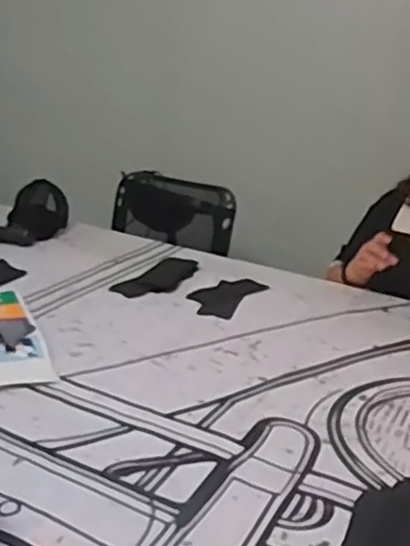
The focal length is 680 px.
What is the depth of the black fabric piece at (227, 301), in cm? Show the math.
Opposite edges: (197, 312), (267, 285)
Real size ~ 15.7 cm
Apparent size = sqrt((267 - 197)**2 + (312 - 285)**2) = 75 px
Distance from the camera = focal length * real size / apparent size = 680 * 15.7 / 75 = 142.3 cm
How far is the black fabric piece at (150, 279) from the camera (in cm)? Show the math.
Opposite edges: (125, 297), (196, 260)
Real size ~ 17.5 cm
Apparent size = sqrt((196 - 125)**2 + (297 - 260)**2) = 80 px
Distance from the camera = focal length * real size / apparent size = 680 * 17.5 / 80 = 148.8 cm
